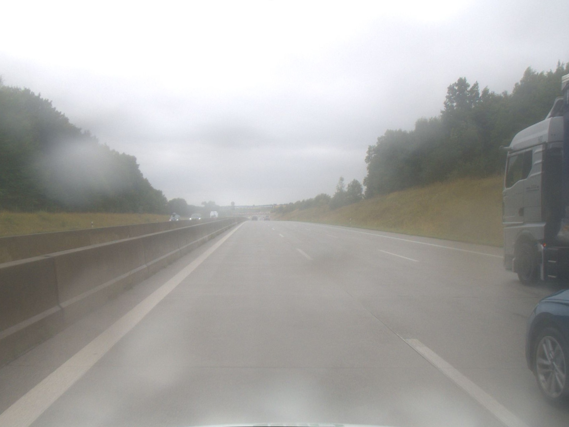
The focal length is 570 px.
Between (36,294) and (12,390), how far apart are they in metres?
1.98

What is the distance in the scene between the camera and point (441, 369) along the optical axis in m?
5.83

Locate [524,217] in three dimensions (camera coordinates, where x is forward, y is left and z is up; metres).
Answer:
(13.07, -5.38, -0.09)

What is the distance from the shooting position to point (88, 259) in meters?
8.70

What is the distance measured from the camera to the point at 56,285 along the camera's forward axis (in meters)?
7.43

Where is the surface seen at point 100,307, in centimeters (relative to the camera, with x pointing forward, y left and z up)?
(885, 287, -139)

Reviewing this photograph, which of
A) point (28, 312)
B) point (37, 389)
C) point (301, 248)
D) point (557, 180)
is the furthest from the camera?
point (301, 248)

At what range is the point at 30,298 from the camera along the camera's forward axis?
676 cm

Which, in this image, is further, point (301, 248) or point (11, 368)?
point (301, 248)

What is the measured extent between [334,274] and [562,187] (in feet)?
18.6

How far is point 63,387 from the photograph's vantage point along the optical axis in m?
5.08

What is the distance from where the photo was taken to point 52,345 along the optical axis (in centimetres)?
651

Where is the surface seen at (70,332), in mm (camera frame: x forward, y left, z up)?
(6974, 2619, -1389)

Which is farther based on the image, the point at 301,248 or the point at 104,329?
the point at 301,248

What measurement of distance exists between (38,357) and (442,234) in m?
34.7

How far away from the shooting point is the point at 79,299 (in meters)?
8.14

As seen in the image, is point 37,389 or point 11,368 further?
point 11,368

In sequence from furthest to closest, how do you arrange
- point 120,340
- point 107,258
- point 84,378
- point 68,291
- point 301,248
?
point 301,248 > point 107,258 > point 68,291 > point 120,340 > point 84,378

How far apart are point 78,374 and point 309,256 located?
14891 millimetres

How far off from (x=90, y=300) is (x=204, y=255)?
37.7ft

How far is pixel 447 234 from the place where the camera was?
37.6 metres

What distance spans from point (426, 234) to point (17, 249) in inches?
1257

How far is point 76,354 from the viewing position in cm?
605
